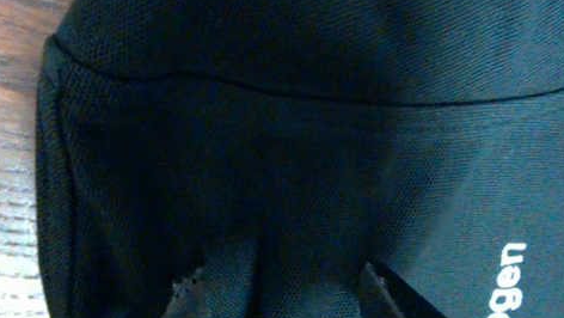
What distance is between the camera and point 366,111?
0.098 metres

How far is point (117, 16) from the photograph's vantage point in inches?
3.00

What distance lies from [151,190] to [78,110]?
0.023 m

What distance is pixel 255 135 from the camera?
0.306 feet

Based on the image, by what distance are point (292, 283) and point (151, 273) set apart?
0.035 metres

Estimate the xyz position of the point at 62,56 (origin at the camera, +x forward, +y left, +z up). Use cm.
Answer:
(7.6, 4.4, 2.0)

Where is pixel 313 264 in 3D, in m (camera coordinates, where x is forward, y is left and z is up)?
(0.101, -0.008, -0.027)

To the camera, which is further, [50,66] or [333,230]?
[333,230]

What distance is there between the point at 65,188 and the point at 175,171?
0.075ft

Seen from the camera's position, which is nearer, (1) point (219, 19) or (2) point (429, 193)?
(1) point (219, 19)

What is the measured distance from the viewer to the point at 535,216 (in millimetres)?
123

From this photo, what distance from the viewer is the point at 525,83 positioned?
10.8 centimetres

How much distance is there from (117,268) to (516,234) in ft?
0.383

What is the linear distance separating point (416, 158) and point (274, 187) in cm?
3.9

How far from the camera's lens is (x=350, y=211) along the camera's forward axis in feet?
0.334

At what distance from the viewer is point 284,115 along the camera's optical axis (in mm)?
93

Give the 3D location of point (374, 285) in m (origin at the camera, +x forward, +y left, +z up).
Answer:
(0.084, -0.020, -0.027)

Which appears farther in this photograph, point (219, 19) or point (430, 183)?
point (430, 183)

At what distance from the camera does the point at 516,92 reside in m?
0.108

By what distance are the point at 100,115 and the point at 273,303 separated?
62 mm

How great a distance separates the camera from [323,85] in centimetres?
9.5
